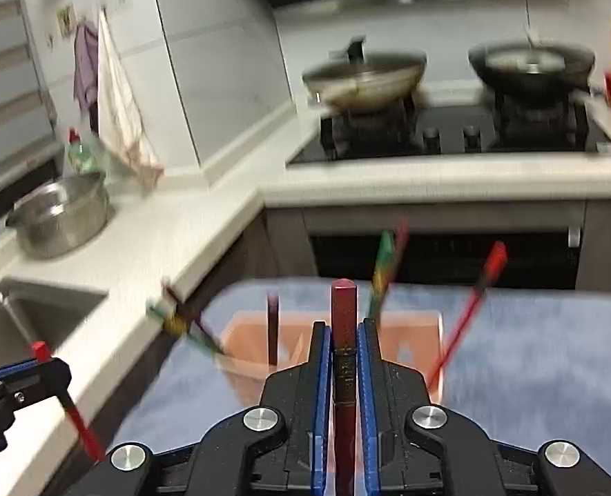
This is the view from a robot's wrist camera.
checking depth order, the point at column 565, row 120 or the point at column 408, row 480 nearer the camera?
The point at column 408, row 480.
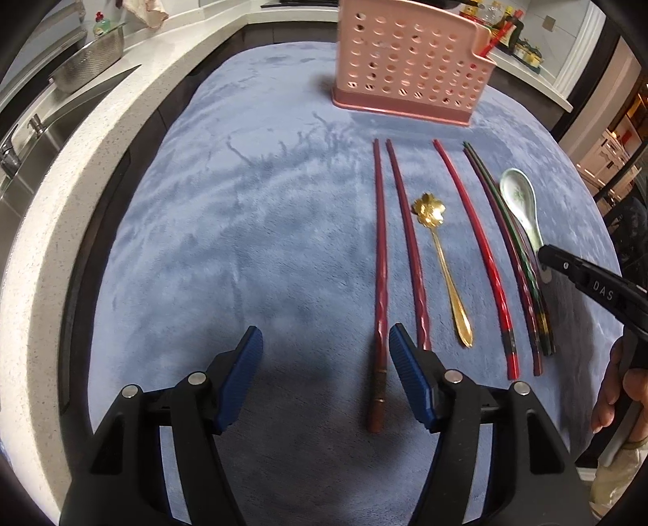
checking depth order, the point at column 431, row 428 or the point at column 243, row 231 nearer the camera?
The point at column 431, row 428.
